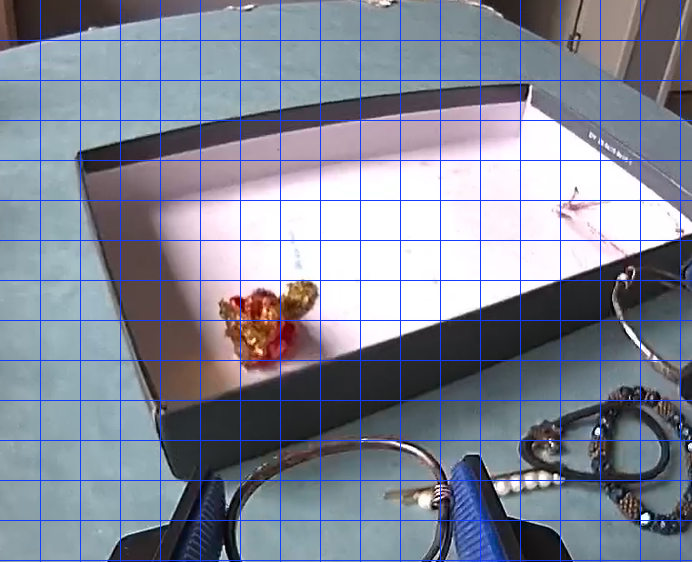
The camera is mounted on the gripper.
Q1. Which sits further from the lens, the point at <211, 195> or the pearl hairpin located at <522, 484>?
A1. point at <211, 195>

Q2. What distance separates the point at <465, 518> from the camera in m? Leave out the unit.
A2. 0.104

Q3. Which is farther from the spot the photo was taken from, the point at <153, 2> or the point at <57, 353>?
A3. point at <153, 2>

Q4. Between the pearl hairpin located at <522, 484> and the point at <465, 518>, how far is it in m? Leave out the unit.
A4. 0.106

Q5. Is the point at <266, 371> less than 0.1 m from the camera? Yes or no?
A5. No.

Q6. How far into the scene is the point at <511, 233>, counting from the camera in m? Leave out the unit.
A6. 0.315

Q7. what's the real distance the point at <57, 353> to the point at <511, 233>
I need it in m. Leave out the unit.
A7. 0.230

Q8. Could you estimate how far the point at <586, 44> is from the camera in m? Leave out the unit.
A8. 2.382

